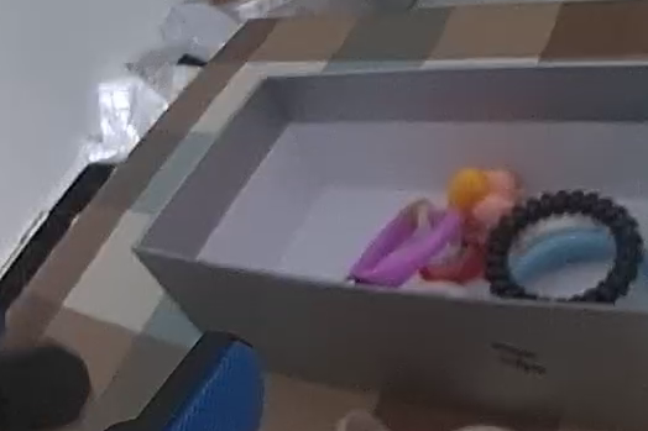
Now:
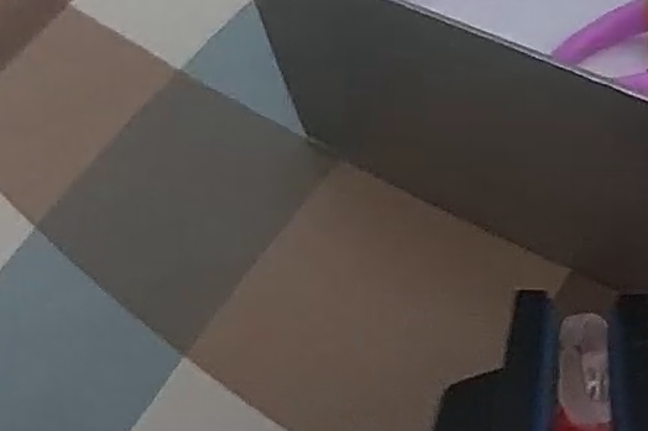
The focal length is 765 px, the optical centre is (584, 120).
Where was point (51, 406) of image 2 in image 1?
out of view
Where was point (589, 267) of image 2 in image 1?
[389, 390]
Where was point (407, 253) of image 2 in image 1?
[286, 411]
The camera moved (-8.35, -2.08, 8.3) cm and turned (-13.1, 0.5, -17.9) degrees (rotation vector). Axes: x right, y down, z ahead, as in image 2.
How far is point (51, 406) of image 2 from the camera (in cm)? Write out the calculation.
In image 1: out of view, so can't triangulate
Estimated depth ≈ 13.3 cm
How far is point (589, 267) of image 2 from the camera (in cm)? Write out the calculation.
In image 1: (389, 390)
Lens distortion: too large to triangulate
Estimated depth ≈ 15.9 cm
